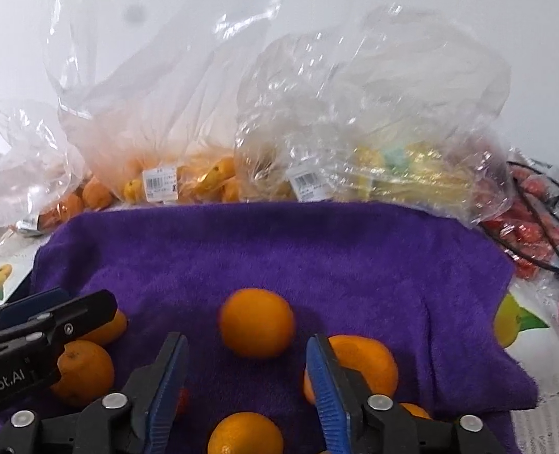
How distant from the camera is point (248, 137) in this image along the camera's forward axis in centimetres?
26.2

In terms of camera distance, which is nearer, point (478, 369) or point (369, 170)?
point (478, 369)

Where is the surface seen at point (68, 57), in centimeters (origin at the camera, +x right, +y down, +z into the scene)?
(-12.9, -11.4, 14.9)

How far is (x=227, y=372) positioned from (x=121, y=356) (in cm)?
7.4

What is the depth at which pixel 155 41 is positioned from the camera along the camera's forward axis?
0.702 feet

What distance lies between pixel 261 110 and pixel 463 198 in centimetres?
16.9

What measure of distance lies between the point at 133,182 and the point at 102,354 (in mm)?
247

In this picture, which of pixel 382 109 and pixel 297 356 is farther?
pixel 382 109

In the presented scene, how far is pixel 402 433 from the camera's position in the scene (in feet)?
0.20

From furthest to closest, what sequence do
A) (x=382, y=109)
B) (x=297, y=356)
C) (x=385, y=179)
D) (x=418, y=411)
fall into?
(x=385, y=179)
(x=382, y=109)
(x=297, y=356)
(x=418, y=411)

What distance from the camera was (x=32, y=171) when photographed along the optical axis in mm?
245

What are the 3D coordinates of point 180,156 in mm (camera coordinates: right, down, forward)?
(-99, -73, 306)

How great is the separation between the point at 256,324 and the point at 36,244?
1.102 ft

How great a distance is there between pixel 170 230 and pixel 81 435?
0.731 ft

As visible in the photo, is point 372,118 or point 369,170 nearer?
point 372,118

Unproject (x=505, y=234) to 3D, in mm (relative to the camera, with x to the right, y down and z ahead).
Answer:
(181, 1, 208)

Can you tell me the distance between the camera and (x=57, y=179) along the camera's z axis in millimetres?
246

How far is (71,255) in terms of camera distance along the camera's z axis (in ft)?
0.79

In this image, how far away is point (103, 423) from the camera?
5.7cm

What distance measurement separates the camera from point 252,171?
0.910 feet

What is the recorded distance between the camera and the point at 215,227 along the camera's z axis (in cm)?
25.8

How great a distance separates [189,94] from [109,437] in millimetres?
256

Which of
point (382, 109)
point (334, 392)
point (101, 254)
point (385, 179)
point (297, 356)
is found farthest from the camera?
point (101, 254)
